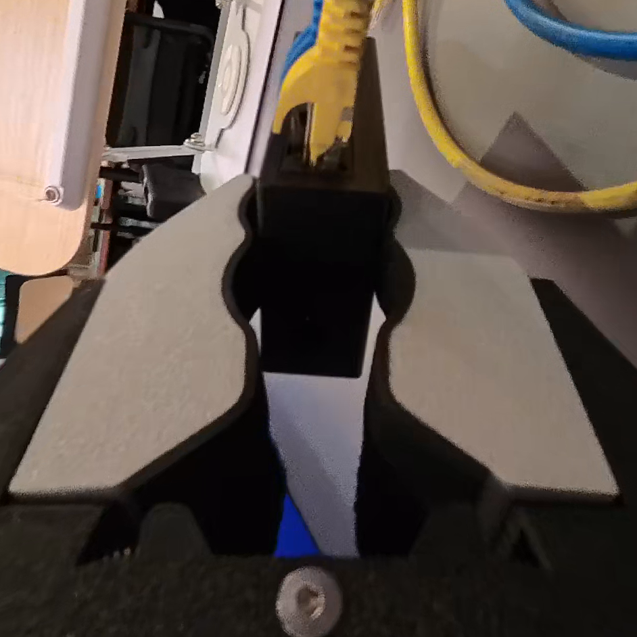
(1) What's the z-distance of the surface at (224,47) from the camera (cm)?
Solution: Around 49.3 cm
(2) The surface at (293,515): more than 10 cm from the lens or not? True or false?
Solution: True
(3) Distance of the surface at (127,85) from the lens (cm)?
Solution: Around 163.1 cm
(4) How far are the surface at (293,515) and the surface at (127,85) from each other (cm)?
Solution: Around 170.3 cm
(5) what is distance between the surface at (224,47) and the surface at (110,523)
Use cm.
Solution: Around 52.2 cm
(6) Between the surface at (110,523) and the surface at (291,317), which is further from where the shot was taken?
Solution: The surface at (291,317)
